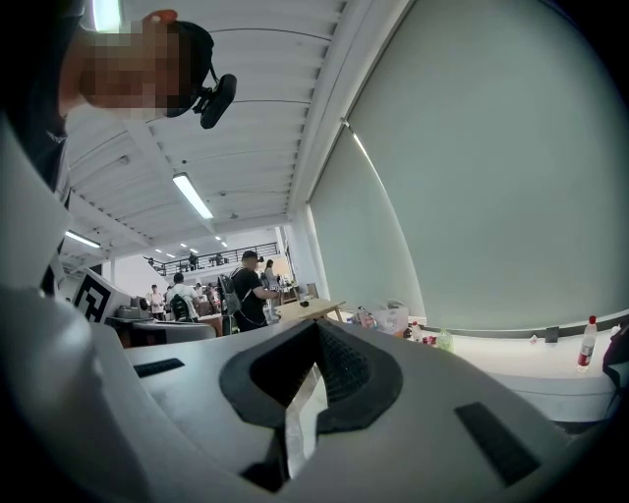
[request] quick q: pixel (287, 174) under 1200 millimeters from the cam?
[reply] No
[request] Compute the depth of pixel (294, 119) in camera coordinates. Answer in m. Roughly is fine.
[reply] 1.41
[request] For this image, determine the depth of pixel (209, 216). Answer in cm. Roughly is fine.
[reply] 225
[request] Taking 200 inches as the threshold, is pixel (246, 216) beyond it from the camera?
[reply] No
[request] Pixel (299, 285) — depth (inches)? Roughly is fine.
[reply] 157
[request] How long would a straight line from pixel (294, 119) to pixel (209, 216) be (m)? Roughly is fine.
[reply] 2.05
